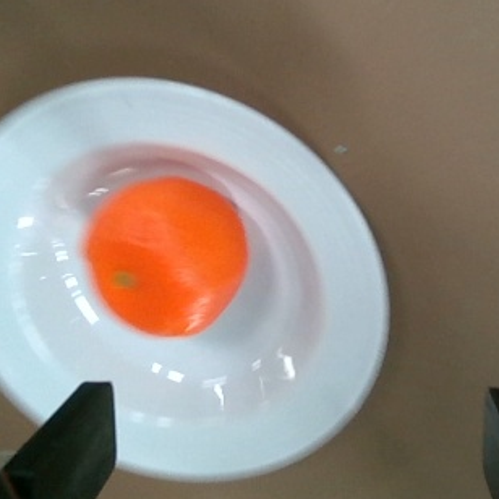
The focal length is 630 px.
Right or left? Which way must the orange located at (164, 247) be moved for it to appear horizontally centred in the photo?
right
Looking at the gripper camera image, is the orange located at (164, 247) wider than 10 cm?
nope
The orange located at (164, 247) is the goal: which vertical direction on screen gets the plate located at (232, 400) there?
up
